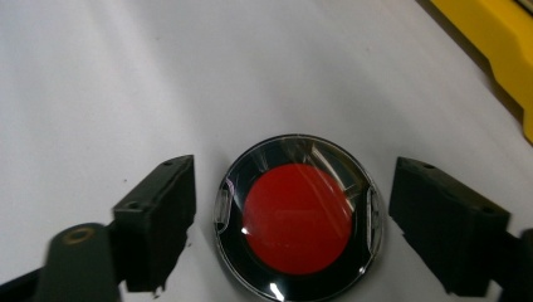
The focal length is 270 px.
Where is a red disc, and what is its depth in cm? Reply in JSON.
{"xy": [297, 215], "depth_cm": 10.3}
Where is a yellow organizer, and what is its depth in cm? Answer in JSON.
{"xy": [493, 22], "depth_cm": 11.0}
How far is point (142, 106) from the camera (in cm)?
12.9
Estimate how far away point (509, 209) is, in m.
0.11
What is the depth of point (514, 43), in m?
0.10
